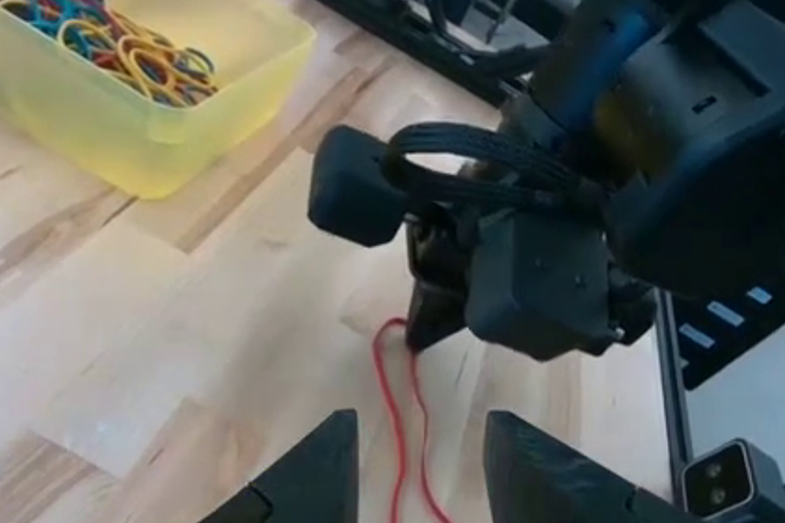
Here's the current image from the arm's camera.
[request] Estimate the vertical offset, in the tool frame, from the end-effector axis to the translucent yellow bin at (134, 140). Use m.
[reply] 0.04 m up.
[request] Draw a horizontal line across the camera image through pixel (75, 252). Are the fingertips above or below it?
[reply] Below.
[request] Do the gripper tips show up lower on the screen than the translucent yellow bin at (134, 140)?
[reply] Yes.
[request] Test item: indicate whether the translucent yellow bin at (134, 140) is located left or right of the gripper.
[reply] Left!
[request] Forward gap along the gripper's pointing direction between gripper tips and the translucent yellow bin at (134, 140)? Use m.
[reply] About 0.22 m.
